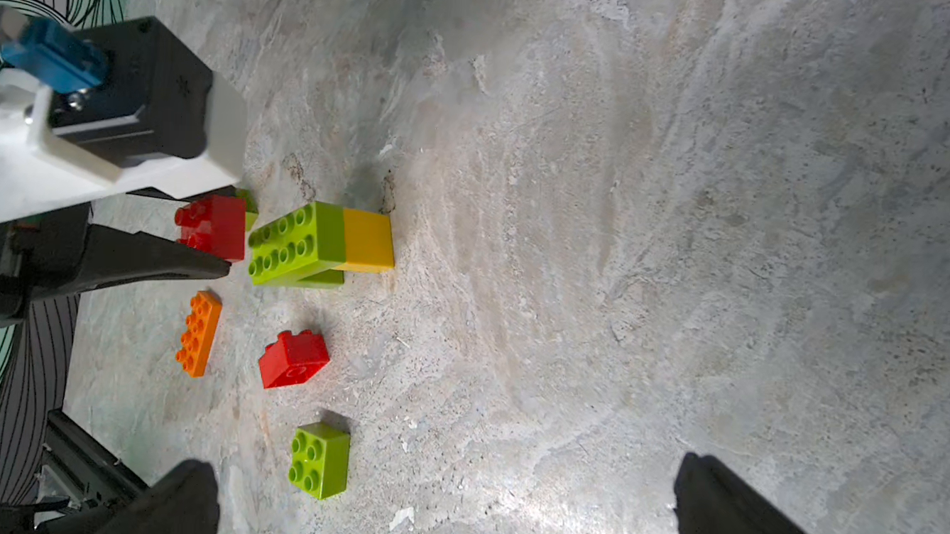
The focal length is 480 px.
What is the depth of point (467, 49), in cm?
27.5
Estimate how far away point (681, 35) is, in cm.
20.4
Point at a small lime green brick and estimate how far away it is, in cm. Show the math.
Position in the image: (317, 474)
Edges: (293, 458), (347, 463)
Span in pixels = √((347 - 293)² + (463 - 458)²) = 54 px
Real span ≈ 3.5 cm
Depth = focal length · real span / span in pixels = 480 · 3.5 / 54 = 31.1 cm
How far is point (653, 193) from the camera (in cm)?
20.3
